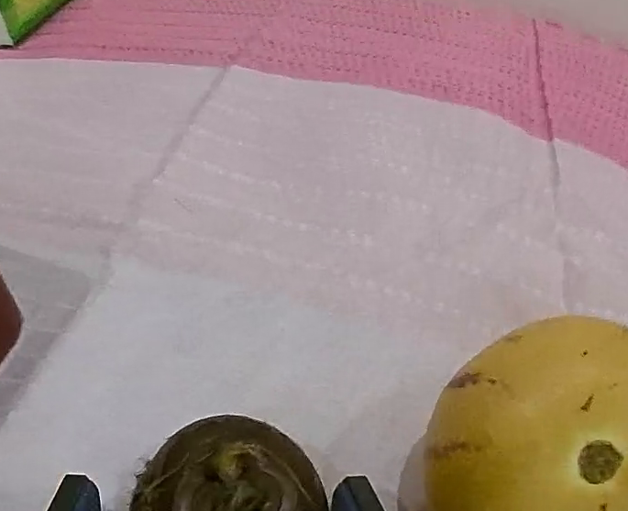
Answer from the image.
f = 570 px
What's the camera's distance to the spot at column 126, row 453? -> Roughly 129 mm.
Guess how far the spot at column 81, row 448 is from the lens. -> Roughly 129 mm.
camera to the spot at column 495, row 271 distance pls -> Roughly 181 mm.
